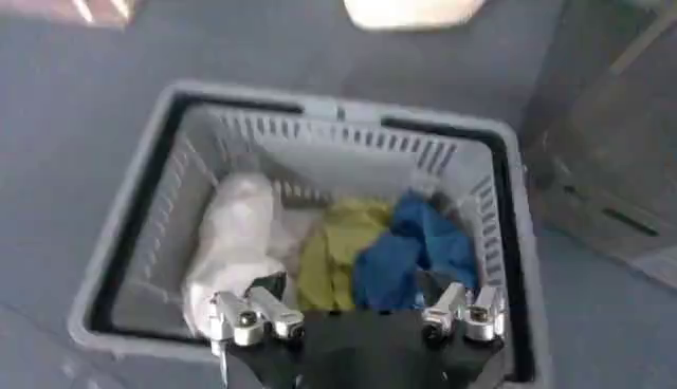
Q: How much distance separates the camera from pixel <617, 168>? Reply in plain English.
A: Approximately 44.8 cm.
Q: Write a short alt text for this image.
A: Gripper above basket of colourful cloths
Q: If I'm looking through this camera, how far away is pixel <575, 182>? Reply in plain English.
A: The depth is 49.4 cm.
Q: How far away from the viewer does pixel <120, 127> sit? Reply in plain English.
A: That's 58.0 cm.
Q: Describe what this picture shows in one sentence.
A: A robot gripper is positioned over a grey plastic basket containing white, yellow-green and blue fabric-like items.
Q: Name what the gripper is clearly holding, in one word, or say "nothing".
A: nothing
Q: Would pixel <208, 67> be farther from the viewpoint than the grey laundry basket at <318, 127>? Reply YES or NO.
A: YES
